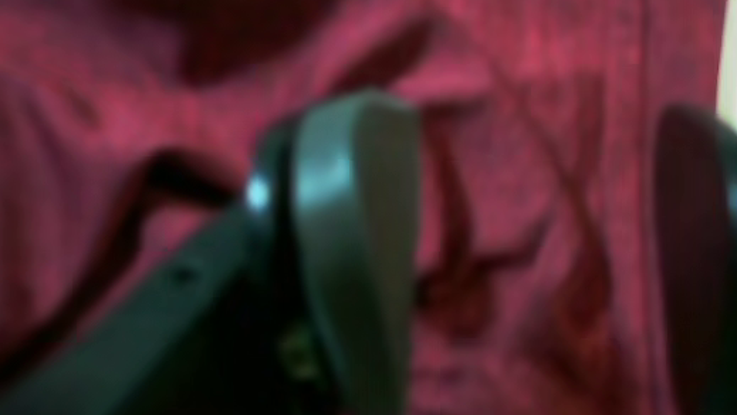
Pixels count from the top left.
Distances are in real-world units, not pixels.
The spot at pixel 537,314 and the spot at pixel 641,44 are 6.0 centimetres apart.
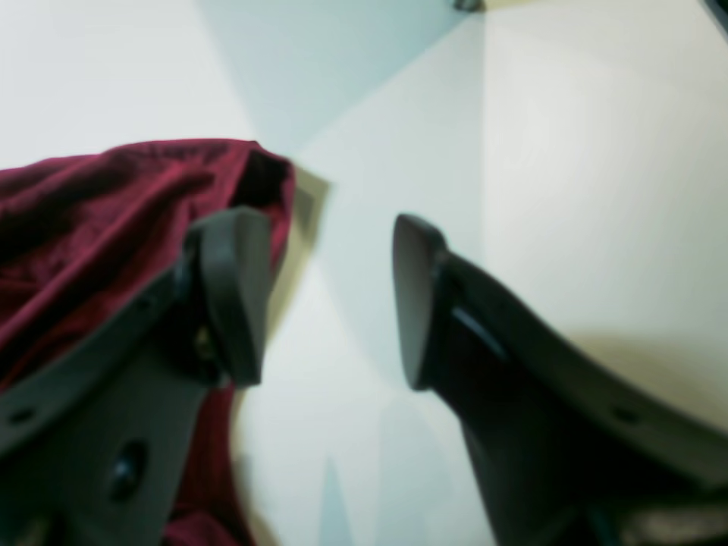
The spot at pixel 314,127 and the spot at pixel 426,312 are 20.0 centimetres apart.
